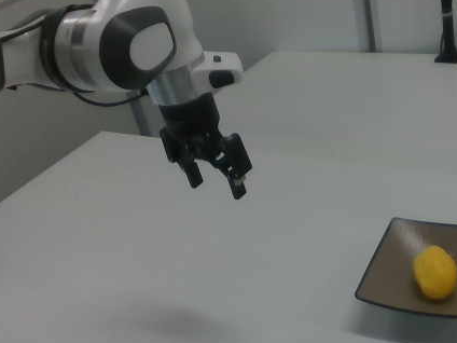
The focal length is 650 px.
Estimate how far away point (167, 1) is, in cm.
80.1
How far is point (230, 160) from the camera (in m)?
0.909
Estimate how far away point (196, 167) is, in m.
1.009
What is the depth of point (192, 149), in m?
0.950
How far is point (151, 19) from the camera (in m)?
0.765
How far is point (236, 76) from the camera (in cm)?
87.0
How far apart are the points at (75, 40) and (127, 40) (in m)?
0.062
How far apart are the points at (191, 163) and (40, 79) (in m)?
0.270
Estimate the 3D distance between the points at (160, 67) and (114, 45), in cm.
6.8
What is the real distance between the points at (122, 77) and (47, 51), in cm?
10.1
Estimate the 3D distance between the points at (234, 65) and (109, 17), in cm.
18.1
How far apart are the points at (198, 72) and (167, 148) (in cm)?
17.5
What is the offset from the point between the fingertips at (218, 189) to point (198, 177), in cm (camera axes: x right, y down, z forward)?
-3.3, -1.9, 2.2
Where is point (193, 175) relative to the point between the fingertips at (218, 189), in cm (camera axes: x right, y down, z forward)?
-4.0, -2.2, 1.2
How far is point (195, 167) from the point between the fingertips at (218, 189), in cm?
5.1
